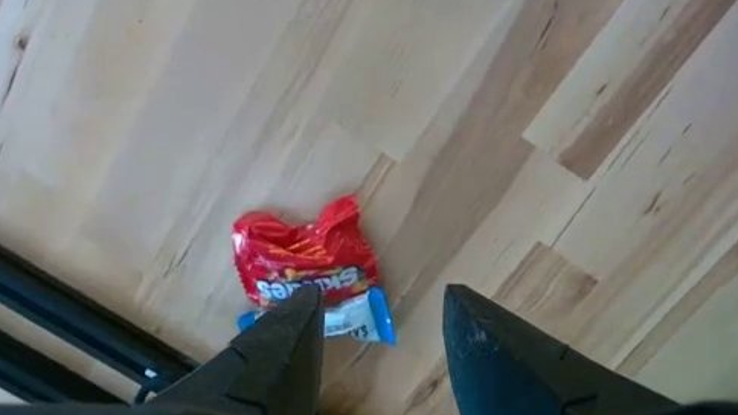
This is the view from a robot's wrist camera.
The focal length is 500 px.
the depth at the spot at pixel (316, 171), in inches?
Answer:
about 10.7 in
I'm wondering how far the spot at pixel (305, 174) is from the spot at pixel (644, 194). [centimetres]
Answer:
about 18.3 cm
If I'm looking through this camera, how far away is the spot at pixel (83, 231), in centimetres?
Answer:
about 28.4 cm
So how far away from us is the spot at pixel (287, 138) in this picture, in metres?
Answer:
about 0.269 m
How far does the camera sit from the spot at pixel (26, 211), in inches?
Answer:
about 11.1 in
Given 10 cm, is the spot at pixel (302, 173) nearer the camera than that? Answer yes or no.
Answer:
no
